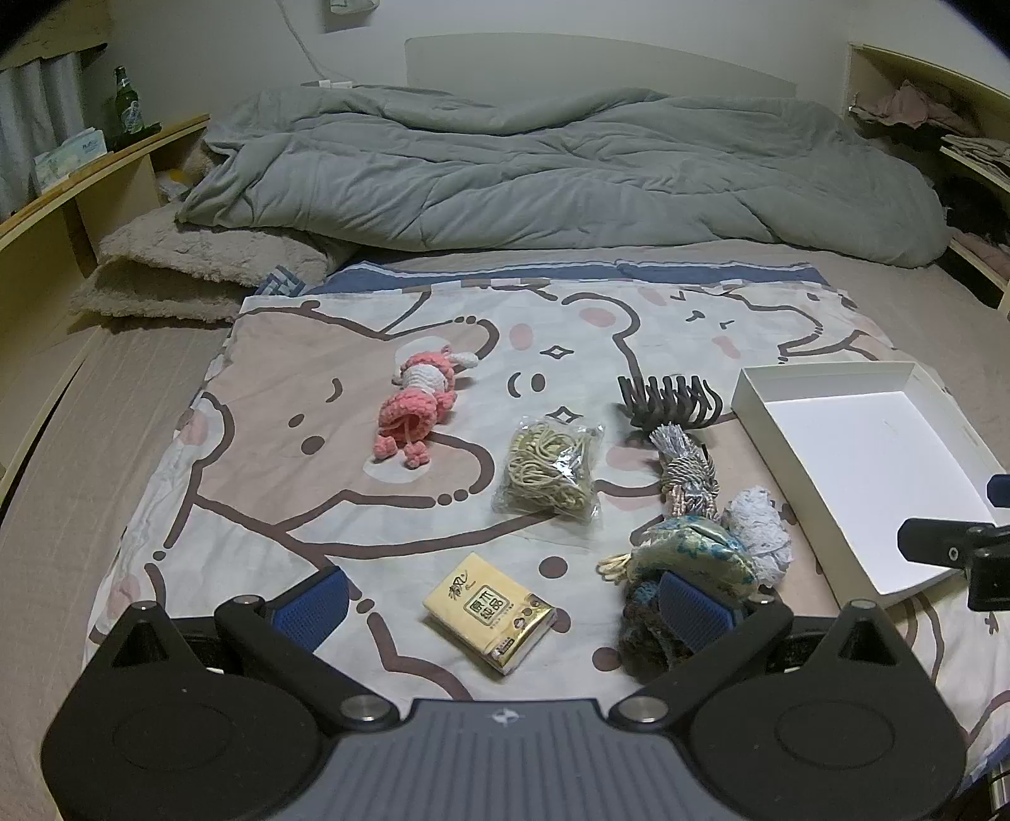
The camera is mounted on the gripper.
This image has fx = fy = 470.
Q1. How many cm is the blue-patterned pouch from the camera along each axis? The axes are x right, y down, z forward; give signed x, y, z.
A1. [11.5, 5.9, 26.1]

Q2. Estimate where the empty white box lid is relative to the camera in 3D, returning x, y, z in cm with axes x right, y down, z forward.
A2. [39.4, 0.8, 38.9]

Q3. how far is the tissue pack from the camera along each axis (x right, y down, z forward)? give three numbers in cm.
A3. [-0.9, 9.9, 29.6]

